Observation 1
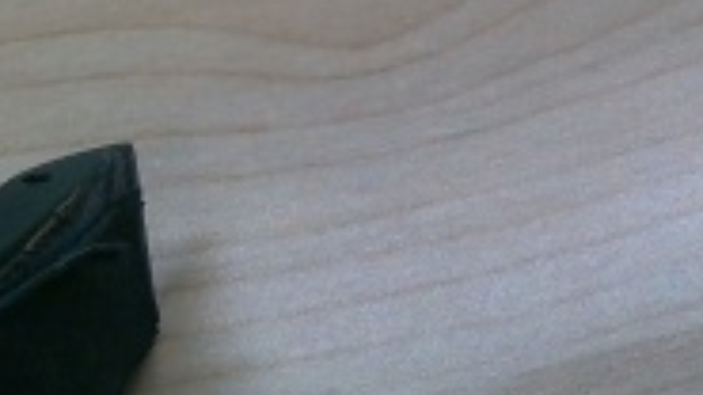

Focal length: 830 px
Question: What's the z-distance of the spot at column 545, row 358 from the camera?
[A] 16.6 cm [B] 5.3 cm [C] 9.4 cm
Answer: [C]

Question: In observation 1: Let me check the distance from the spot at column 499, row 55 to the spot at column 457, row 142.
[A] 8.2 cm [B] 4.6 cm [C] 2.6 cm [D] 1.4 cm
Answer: [D]

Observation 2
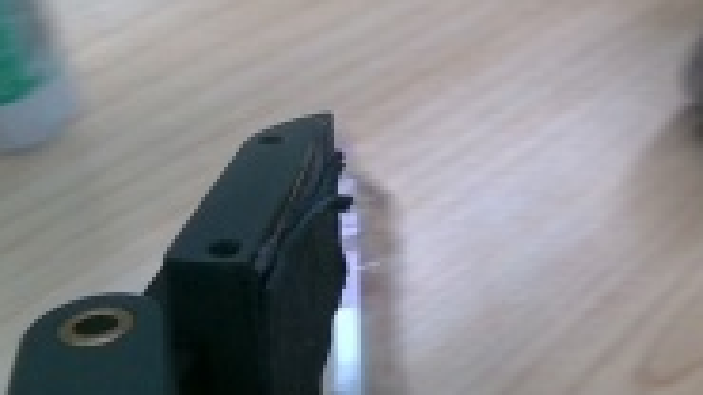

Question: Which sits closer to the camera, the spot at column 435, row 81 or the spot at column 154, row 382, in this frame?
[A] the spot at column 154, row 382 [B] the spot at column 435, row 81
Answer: [A]

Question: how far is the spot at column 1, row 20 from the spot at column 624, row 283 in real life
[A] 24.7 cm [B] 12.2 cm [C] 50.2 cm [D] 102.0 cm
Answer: [B]

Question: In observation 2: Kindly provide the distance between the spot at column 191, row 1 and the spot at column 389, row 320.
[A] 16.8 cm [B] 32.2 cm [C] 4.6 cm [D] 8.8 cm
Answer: [D]

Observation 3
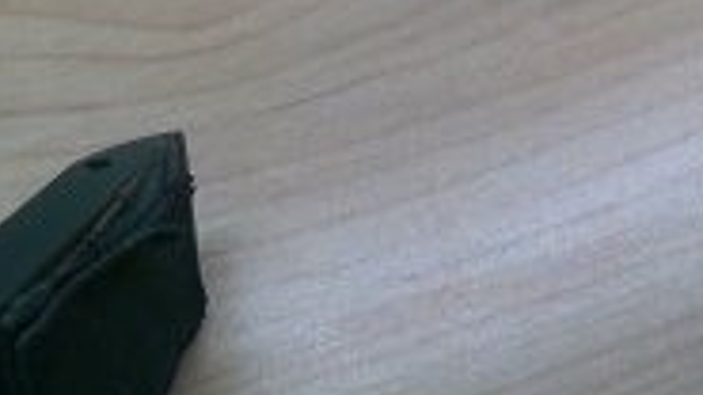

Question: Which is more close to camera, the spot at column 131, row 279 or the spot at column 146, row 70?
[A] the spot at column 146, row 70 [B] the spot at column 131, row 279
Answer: [B]

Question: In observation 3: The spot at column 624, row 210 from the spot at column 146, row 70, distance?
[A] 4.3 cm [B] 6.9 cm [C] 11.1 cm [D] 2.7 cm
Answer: [B]

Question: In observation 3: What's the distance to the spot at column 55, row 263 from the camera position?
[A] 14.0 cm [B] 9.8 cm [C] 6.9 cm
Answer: [C]

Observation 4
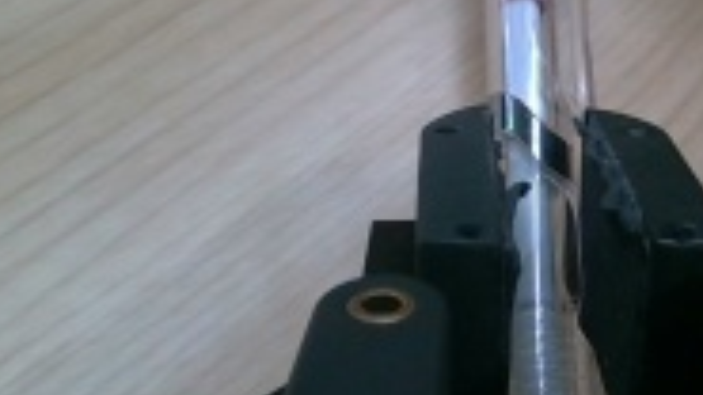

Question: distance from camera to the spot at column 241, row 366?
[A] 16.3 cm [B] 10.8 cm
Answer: [B]

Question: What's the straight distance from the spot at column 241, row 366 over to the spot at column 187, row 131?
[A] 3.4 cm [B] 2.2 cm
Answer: [A]

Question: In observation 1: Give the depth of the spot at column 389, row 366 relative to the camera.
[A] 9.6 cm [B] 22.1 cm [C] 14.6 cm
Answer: [A]

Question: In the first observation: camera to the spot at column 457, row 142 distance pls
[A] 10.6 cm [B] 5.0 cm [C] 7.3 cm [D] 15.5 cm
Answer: [A]

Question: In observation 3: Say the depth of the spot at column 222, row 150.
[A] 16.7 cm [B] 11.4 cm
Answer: [B]

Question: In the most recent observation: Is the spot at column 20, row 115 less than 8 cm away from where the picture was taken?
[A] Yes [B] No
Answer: [B]

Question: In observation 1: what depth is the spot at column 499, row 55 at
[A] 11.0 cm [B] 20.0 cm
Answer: [A]

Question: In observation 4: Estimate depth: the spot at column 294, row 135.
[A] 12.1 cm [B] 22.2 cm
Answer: [A]

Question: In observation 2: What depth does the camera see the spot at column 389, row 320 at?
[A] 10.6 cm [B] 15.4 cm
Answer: [B]

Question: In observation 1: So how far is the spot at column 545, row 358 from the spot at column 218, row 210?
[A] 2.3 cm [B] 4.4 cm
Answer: [B]

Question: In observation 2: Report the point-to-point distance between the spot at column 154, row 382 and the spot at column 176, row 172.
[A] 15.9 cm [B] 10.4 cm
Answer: [B]

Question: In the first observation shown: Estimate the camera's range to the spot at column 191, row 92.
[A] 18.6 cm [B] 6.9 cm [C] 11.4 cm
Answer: [C]

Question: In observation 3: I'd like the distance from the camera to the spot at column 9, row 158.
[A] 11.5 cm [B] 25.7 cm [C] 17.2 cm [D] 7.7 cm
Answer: [A]

